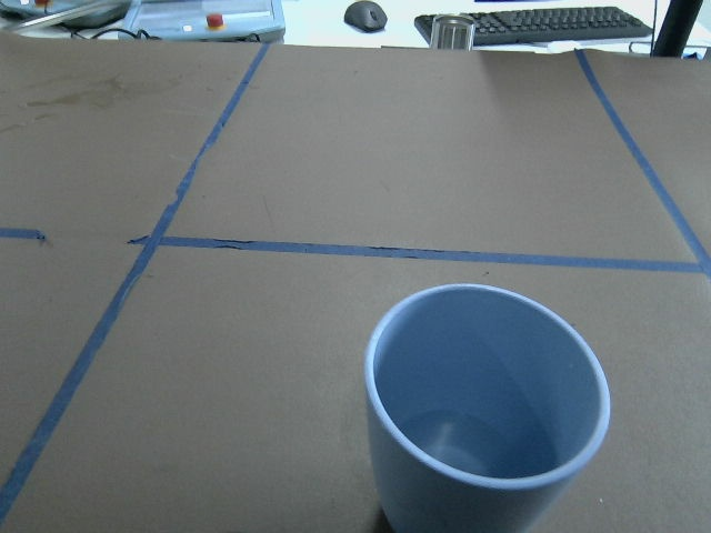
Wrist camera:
Measured from the camera, the spot at (640, 272) is thirty-six centimetres away.
Straight-line distance, the spot at (221, 194) to the spot at (358, 483): twenty-seven centimetres.
Depth comparison of the spot at (41, 343) and the spot at (358, 483): the farther is the spot at (41, 343).
